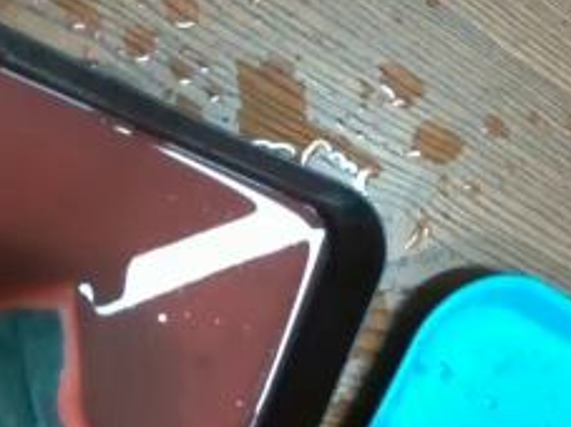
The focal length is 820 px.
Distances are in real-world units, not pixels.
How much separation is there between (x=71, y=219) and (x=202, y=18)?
89 millimetres

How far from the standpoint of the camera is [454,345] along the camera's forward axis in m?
0.346

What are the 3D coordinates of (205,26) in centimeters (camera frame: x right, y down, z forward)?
(-2.9, -7.0, 31.1)

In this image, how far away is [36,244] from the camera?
0.292 metres

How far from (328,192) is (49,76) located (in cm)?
10.6

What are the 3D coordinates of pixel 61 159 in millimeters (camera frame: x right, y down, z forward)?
(-77, -19, 292)

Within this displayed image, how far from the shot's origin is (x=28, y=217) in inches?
11.42

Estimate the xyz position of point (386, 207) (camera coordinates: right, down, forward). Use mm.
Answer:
(42, -2, 338)

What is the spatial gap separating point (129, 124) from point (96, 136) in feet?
0.040

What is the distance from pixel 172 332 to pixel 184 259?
28 mm

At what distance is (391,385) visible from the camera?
1.080ft

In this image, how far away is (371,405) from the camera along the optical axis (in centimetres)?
33.8

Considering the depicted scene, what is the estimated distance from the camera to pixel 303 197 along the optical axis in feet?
1.037

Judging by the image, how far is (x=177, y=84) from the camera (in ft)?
1.016

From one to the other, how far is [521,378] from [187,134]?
0.602 ft

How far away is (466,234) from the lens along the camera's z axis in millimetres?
350

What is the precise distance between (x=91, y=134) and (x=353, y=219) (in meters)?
0.099

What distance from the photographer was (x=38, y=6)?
0.293m
